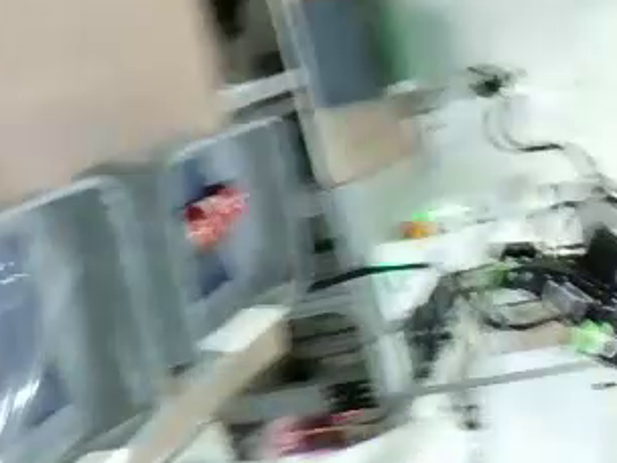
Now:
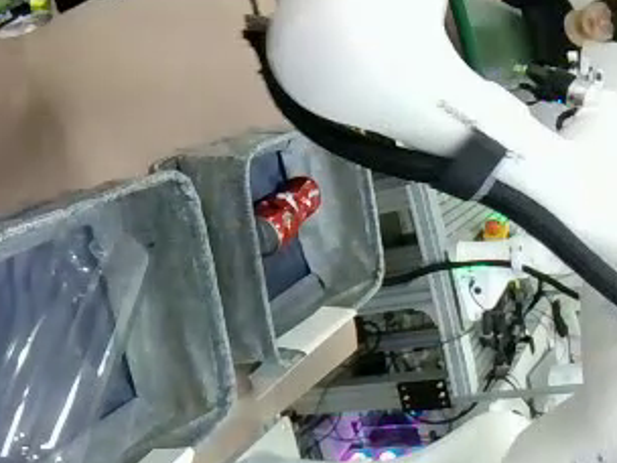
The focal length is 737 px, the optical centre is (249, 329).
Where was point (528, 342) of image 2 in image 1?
[447, 339]
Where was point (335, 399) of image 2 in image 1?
[263, 405]
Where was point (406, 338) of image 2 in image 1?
[328, 342]
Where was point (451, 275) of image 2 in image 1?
[369, 279]
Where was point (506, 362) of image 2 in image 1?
[427, 359]
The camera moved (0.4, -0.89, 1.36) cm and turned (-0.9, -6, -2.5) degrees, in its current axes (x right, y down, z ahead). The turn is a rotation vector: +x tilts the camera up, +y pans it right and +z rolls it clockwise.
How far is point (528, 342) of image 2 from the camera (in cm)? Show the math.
In image 1: (447, 339)
Lens distortion: too large to triangulate
Depth by eye ≈ 239.2 cm
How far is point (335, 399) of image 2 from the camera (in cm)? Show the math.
In image 1: (263, 405)
Lens distortion: small
With the camera's turn undone = (263, 405) rotated by (0.9, 6, 2.5) degrees = (337, 396)
Shift in y = 396 − 399 = -3 px, too small to triangulate
Depth by eye ≈ 221.1 cm
